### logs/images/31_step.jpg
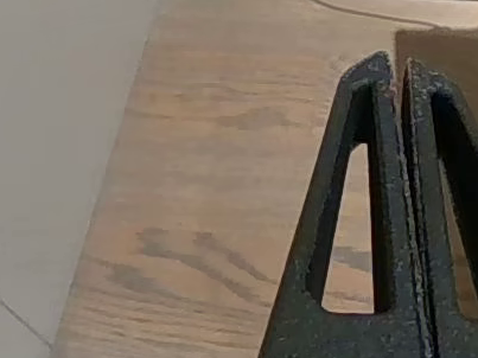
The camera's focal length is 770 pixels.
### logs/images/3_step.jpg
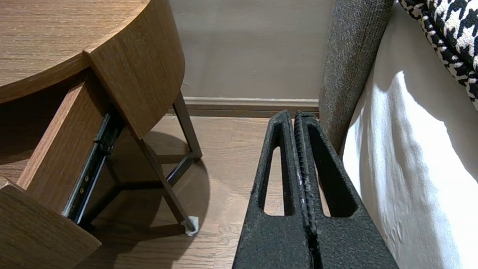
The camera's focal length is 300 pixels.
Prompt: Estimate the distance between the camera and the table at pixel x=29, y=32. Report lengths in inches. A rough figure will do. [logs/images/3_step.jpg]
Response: 14 inches.

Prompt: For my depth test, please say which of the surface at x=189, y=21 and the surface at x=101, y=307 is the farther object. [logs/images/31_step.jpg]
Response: The surface at x=189, y=21.

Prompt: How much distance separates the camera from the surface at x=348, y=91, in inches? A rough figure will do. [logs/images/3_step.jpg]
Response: 16 inches.

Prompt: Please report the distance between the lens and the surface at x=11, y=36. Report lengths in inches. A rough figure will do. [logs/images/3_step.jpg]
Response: 14 inches.

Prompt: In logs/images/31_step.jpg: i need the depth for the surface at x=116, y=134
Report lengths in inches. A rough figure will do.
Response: 42 inches.

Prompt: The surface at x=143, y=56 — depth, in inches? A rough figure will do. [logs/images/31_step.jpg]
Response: 44 inches.

